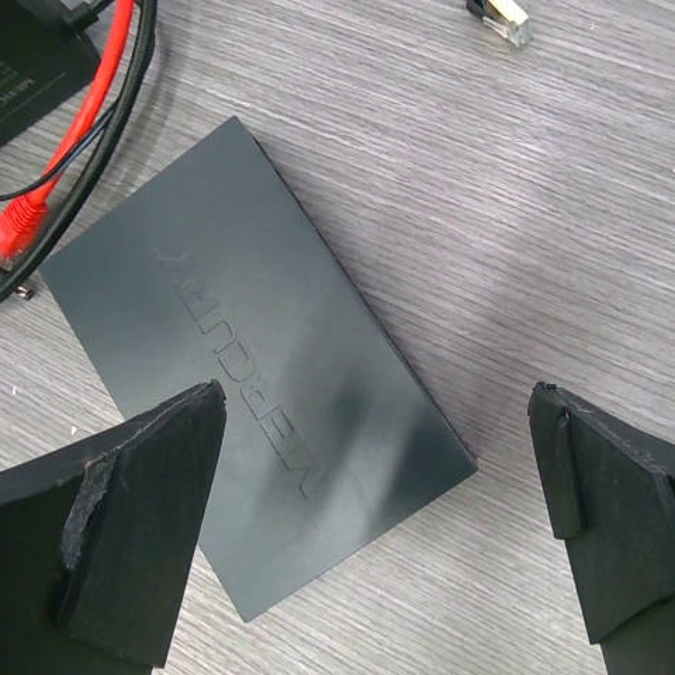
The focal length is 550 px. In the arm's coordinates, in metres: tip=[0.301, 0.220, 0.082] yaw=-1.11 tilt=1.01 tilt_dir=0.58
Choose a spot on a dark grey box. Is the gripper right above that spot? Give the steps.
Dark grey box: pixel (206, 280)
Where the gripper would land: (399, 404)
Gap right in the image: about -0.073 m
Gap up in the image: about 0.045 m
Image right, in the arm's axes = (cos(yaw), sin(yaw)) = (cos(-1.11), sin(-1.11)) = (0.445, -0.896)
Image up, in the arm's axes = (-sin(yaw), cos(yaw)) = (0.896, 0.445)
Move = gap right * image right + gap up * image up = -0.073 * (0.445, -0.896) + 0.045 * (0.896, 0.445) = (0.008, 0.085) m
Goal = tip + move = (0.301, 0.220) + (0.008, 0.085) = (0.309, 0.305) m
Length of the move = sqrt(0.008^2 + 0.085^2) = 0.085 m
Lined up (within 0.02 m)? 0.085 >= 0.02, so no
